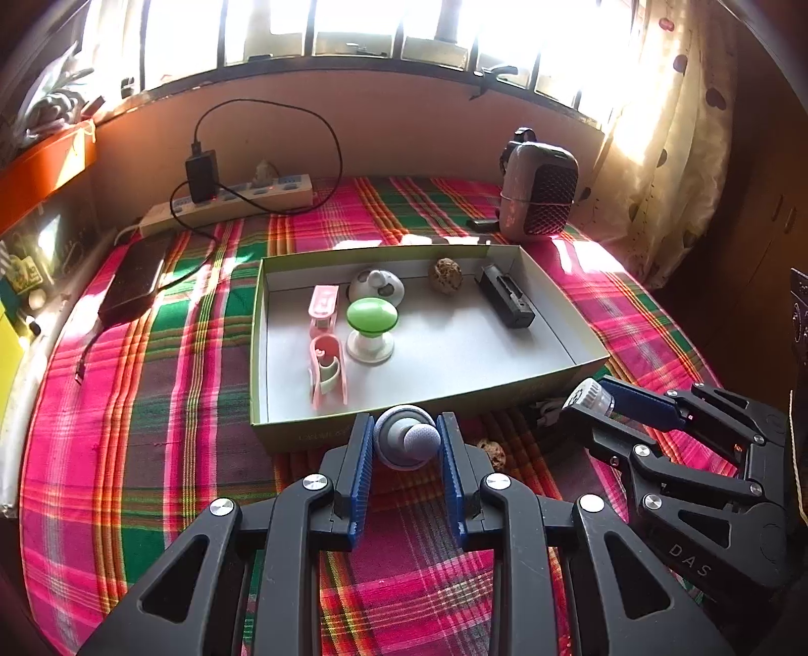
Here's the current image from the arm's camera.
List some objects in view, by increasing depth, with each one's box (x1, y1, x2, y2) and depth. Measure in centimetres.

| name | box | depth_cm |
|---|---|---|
| walnut | [475, 439, 506, 472] | 15.1 |
| pink plastic clip | [310, 334, 347, 410] | 18.4 |
| pink plastic clip | [309, 285, 339, 339] | 20.2 |
| shallow cardboard box | [250, 244, 609, 453] | 22.4 |
| walnut | [428, 258, 463, 295] | 25.0 |
| gray portable speaker | [499, 128, 578, 243] | 29.8 |
| black power adapter | [185, 140, 219, 204] | 30.2 |
| white power strip | [138, 174, 313, 237] | 34.6 |

